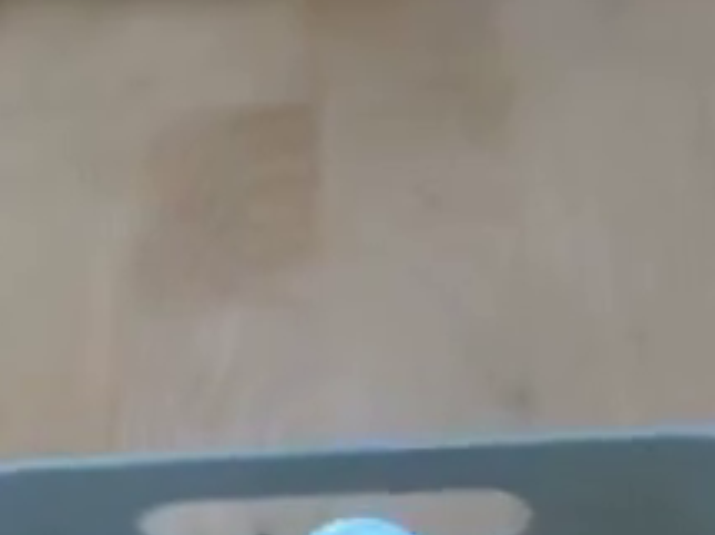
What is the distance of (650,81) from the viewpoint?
272 millimetres

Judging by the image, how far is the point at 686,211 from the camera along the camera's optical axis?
24.9 cm

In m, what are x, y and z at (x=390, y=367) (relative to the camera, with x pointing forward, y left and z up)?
(0.233, -0.007, -0.022)

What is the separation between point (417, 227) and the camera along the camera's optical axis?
254 mm

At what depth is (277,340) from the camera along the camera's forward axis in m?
0.24

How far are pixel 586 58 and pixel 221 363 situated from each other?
0.12 metres

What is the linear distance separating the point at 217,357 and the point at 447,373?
0.05m

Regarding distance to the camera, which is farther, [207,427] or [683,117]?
[683,117]

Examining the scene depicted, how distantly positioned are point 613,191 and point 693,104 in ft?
0.10

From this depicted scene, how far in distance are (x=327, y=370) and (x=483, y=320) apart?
3.5 centimetres

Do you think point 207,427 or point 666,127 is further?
point 666,127

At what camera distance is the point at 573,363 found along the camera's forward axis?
0.23 metres

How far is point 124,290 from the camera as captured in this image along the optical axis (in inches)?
9.91

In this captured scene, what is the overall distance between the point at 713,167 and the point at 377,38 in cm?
8.9

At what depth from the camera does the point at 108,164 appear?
10.81 inches

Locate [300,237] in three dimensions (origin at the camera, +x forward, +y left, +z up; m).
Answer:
(0.256, 0.014, 0.007)

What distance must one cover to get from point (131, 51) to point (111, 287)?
0.250ft

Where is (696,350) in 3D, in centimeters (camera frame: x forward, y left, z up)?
(22.9, -6.9, -1.8)

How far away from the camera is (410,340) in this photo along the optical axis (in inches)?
9.32

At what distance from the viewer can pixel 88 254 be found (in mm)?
259
